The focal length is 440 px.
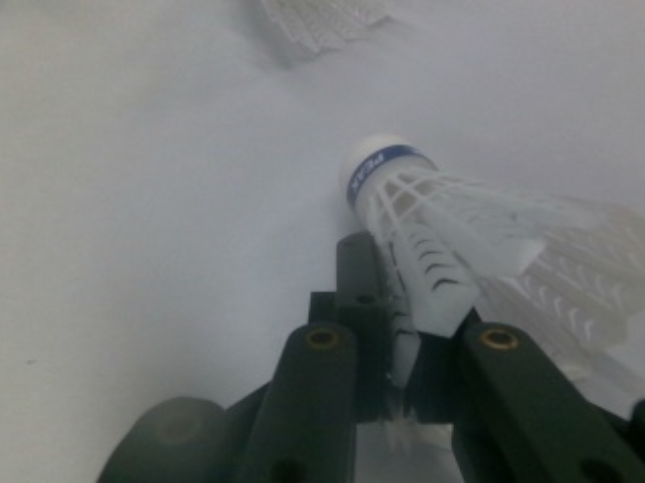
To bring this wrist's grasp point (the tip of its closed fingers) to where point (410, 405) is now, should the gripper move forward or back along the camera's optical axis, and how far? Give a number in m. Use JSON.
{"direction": "back", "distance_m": 0.034}

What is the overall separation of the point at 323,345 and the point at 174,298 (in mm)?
75

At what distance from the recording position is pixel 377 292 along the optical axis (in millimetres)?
79

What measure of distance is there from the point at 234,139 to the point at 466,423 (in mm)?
127

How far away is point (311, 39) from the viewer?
19.0 centimetres

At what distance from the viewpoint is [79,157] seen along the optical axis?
0.550 feet

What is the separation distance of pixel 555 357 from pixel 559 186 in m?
0.066

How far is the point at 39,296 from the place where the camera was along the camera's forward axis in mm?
136

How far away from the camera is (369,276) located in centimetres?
8.4

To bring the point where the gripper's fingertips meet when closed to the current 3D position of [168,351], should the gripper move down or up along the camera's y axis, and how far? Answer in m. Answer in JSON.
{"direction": "down", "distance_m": 0.023}

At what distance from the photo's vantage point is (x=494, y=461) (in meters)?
0.061

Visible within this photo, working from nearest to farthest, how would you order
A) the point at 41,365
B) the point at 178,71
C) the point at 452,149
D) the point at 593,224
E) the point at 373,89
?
the point at 593,224
the point at 41,365
the point at 452,149
the point at 373,89
the point at 178,71

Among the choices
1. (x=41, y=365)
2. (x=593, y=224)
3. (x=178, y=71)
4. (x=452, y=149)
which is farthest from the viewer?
(x=178, y=71)

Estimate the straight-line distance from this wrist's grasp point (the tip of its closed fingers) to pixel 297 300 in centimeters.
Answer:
2.7

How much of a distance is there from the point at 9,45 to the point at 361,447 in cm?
24.5

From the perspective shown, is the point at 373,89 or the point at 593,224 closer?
the point at 593,224

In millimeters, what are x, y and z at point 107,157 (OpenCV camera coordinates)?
(-79, -31, 166)

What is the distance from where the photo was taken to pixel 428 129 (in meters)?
0.153

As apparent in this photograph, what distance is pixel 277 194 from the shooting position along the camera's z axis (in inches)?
5.76

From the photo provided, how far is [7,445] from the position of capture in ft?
0.371

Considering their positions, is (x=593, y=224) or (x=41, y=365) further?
(x=41, y=365)

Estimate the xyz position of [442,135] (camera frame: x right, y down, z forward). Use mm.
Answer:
(42, -37, 151)

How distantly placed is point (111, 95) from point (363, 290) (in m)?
0.159

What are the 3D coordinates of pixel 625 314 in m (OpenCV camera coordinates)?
(0.065, 0.016, 0.090)

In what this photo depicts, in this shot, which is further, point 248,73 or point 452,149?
point 248,73

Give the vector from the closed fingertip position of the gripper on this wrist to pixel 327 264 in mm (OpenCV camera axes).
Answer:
(-13, 0, 16)

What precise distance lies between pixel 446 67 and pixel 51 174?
15.5 centimetres
